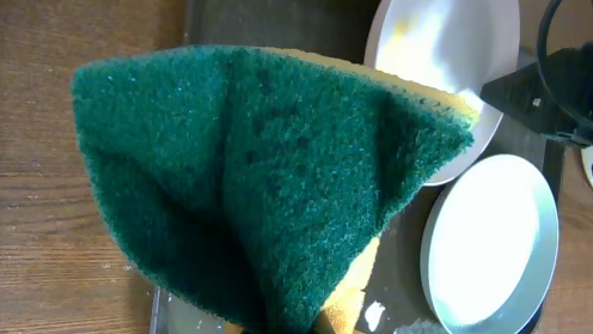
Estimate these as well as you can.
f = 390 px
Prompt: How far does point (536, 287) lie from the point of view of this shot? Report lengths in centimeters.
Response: about 41.2 centimeters

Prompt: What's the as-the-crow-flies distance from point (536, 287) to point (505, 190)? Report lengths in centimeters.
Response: about 11.5 centimeters

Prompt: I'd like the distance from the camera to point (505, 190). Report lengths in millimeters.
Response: about 399 millimeters

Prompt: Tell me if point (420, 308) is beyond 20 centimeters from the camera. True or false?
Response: true

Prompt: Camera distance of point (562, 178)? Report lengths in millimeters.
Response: about 448 millimeters

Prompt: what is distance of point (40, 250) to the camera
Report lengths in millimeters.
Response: about 224 millimeters

